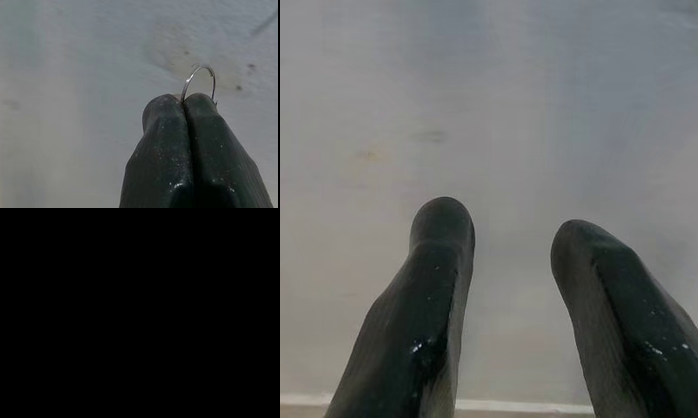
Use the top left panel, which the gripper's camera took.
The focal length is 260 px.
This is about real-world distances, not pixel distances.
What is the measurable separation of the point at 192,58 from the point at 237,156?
23.7 centimetres

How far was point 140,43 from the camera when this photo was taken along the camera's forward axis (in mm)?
306

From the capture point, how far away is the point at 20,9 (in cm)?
35.5

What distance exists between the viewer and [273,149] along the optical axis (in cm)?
28.0

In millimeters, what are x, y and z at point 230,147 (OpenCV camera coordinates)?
(23, 11, 64)

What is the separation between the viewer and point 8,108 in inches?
16.71

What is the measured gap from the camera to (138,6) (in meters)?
0.29

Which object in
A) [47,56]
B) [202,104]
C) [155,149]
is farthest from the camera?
[47,56]

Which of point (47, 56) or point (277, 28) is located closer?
point (277, 28)

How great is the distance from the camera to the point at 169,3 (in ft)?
0.91

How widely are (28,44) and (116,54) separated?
136 mm

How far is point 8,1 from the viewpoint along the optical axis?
35.7cm

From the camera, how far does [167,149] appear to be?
0.06 m

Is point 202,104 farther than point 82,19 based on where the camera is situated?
No

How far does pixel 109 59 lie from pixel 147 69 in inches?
2.01

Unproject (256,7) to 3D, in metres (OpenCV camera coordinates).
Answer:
(0.119, -0.097, 0.247)

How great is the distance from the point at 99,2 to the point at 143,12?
5.6cm

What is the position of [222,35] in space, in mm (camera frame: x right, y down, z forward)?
(90, -73, 268)

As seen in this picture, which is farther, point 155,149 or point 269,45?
point 269,45

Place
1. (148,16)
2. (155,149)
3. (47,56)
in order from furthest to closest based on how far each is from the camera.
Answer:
(47,56)
(148,16)
(155,149)

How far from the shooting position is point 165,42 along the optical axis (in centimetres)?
29.4

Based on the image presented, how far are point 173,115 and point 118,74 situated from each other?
259 mm
